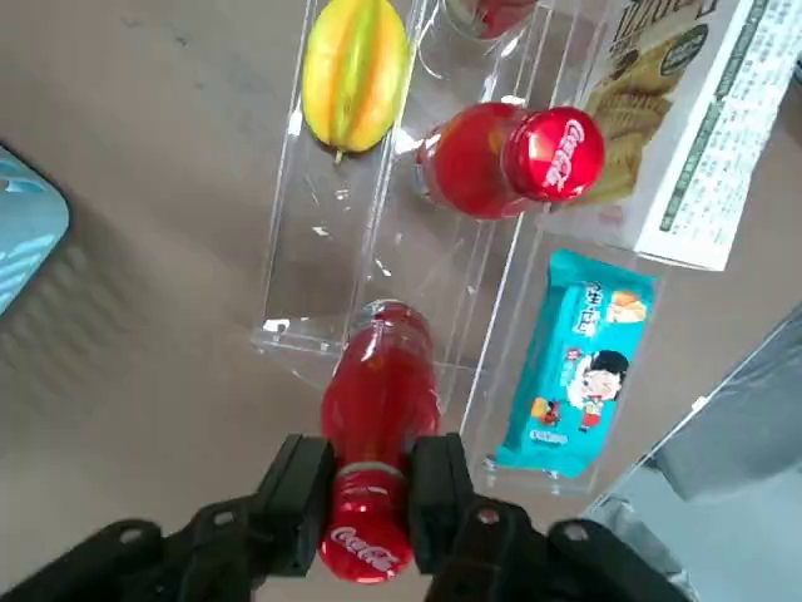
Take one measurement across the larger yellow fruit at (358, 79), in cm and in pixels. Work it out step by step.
True size ≈ 7.1 cm
Edge pixels: (302, 79), (406, 79)
Size in pixels = 406 − 302 = 104 px
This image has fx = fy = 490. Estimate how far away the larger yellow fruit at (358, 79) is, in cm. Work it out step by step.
Distance = focal length × true size / size in pixels = 490 × 7.1 / 104 = 33.5 cm
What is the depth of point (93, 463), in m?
0.428
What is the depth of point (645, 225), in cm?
16.4
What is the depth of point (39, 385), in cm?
40.6
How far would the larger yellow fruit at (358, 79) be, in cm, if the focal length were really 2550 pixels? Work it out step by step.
Distance = focal length × true size / size in pixels = 2550 × 7.1 / 104 = 174.1 cm
